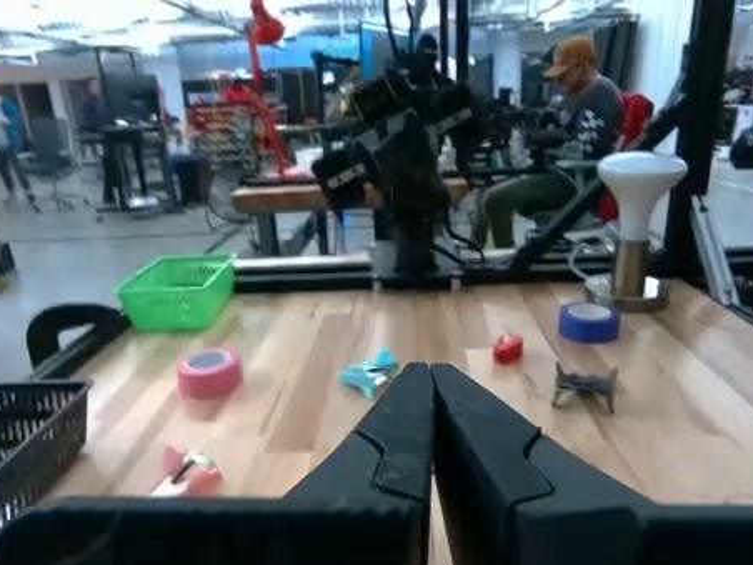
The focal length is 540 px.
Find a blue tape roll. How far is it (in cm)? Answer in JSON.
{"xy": [588, 322], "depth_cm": 57.4}
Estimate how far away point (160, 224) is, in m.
3.966
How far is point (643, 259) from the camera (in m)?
0.657
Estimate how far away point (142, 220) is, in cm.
409.0
